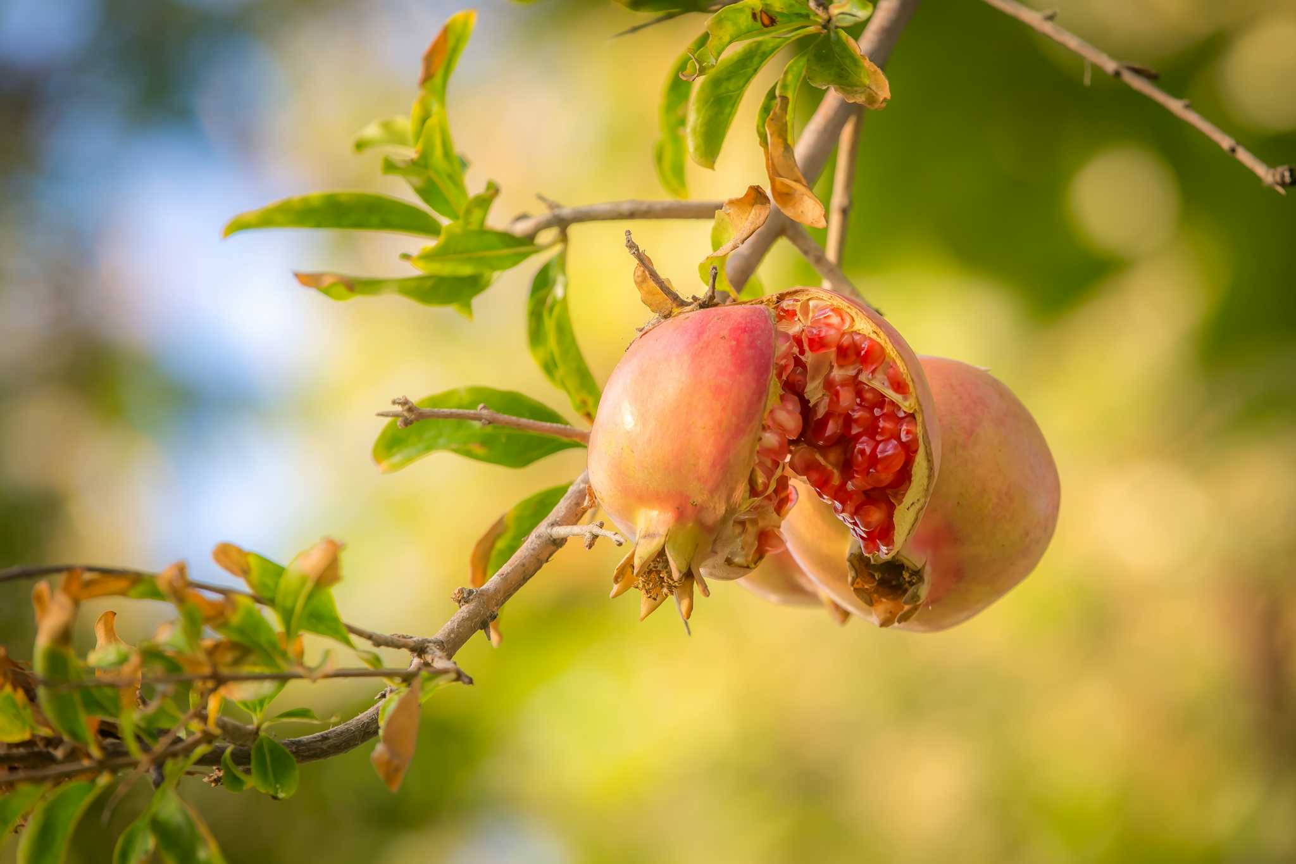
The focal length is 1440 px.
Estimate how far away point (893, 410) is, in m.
0.400
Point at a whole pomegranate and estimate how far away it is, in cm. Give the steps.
Pixel: (760, 435)
Edge pixels: (591, 485), (931, 397)
Size in pixels = √((931 − 591)² + (485 − 397)²) = 351 px
True size ≈ 9.1 cm
Depth = focal length × true size ÷ size in pixels = 1440 × 9.1 ÷ 351 = 37.3 cm
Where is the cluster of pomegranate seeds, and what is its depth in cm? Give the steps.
Pixel: (834, 424)
Edge pixels: (814, 302), (866, 553)
Size in pixels = √((866 − 814)² + (553 − 302)²) = 256 px
True size ≈ 7.2 cm
Depth = focal length × true size ÷ size in pixels = 1440 × 7.2 ÷ 256 = 40.5 cm
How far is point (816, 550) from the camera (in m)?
0.428
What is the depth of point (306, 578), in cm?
34.6
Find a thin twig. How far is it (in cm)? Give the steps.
Pixel: (227, 678)
Edge pixels: (40, 685), (409, 670)
Size in pixels = √((409 − 40)² + (685 − 670)²) = 369 px
True size ≈ 8.5 cm
Depth = focal length × true size ÷ size in pixels = 1440 × 8.5 ÷ 369 = 33.2 cm
